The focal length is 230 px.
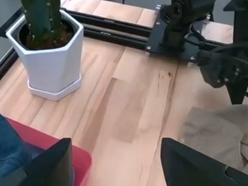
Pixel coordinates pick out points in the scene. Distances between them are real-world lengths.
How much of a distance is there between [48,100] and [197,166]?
0.469 metres

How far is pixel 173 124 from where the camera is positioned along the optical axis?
49.7 cm

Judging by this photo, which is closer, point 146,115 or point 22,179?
point 22,179

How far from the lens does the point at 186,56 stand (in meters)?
0.598

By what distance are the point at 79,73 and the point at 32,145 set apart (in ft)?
0.654

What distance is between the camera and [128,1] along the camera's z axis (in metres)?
2.412

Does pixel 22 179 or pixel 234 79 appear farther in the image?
pixel 234 79

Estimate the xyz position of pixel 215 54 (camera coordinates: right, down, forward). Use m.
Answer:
(0.163, -0.070, 0.449)

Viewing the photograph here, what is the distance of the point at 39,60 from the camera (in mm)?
414

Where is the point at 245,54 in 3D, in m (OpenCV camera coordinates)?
(0.201, -0.063, 0.420)

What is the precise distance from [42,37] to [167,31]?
308 millimetres

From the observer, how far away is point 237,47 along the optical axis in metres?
0.423

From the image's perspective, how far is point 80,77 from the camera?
527 mm

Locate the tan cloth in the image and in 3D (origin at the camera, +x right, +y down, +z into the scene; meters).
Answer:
[239, 147], at (0.215, 0.103, 0.458)

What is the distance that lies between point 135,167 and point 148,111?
13.1cm

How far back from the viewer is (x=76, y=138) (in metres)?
0.456

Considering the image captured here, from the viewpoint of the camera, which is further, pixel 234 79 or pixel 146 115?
pixel 146 115

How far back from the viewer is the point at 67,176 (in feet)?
0.299
